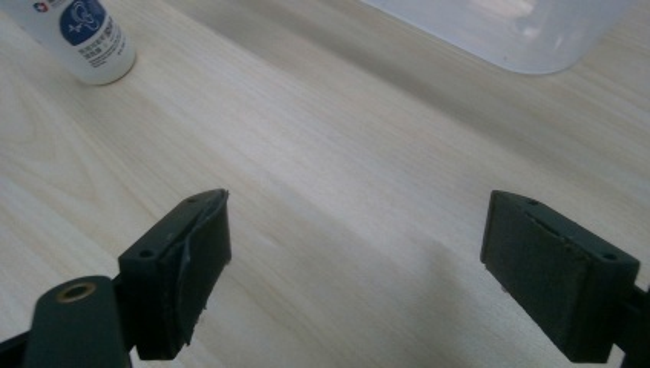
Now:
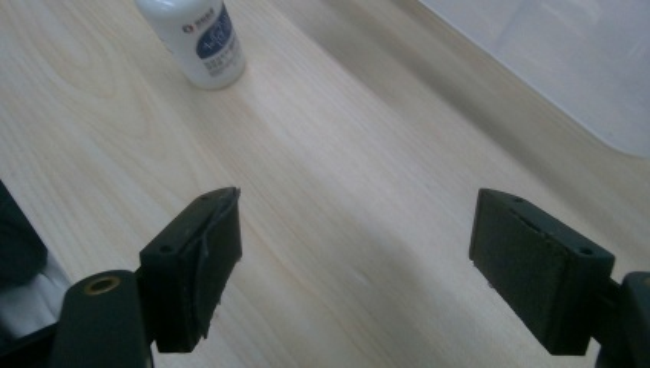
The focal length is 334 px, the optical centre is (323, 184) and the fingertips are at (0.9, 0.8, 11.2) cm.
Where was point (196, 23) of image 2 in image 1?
[50, 1]
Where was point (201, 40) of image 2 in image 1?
[63, 22]
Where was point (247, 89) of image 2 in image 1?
[139, 79]
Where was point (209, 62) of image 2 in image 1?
[84, 49]
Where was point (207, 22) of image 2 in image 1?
[65, 1]
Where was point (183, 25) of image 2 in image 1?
[35, 3]
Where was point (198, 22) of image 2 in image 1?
[52, 0]
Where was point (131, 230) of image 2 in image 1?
[16, 239]
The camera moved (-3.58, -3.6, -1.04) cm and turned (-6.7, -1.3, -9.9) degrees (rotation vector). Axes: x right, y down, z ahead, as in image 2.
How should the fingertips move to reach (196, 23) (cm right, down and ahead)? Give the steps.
In image 1: (50, 1)
Lens distortion: small
Without the rotation = (50, 1) rotated by (6.7, 1.3, 9.9) degrees = (81, -98)
Shift in y = -98 - 23 = -121 px
Pixels from centre = -98 - 184 = -282 px
Depth = (focal length * move down - pixels from centre * move ahead) / shift = (334 * (-3.6) - (-282) * (-1.04)) / (-121) = (-1202.4 - 293.28) / (-121) = -1495.68 / (-121) = 12.4 cm
Right of the camera = (x - centre x) * depth / focal length = (196 - 323) * 12.4 / 334 = -4.7 cm
Down from the camera = (y - centre y) * depth / focal length = (23 - 184) * 12.4 / 334 = -6.0 cm
From the fingertips = (right, down, depth) - fingertips = (-4.7, -6.0, 12.4) - (0.9, 0.8, 11.2) = (-5.6, -6.8, 1.2) cm
If I closed now, would that point be between the fingertips? no
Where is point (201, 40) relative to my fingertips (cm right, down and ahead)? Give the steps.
In image 1: (63, 22)
Lens distortion: small
Without the rotation = (63, 22) rotated by (6.7, 1.3, 9.9) degrees = (93, -72)
Shift in y = -72 - 40 = -112 px
Pixels from centre = -72 - 184 = -256 px
Depth = (focal length * move down - pixels from centre * move ahead) / shift = (334 * (-3.6) - (-256) * (-1.04)) / (-112) = (-1202.4 - 266.24) / (-112) = -1468.64 / (-112) = 13.1 cm
Right of the camera = (x - centre x) * depth / focal length = (201 - 323) * 13.1 / 334 = -4.8 cm
Down from the camera = (y - centre y) * depth / focal length = (40 - 184) * 13.1 / 334 = -5.6 cm
From the fingertips = (right, down, depth) - fingertips = (-4.8, -5.6, 13.1) - (0.9, 0.8, 11.2) = (-5.7, -6.4, 1.9) cm
If I closed now, would that point be between the fingertips? no
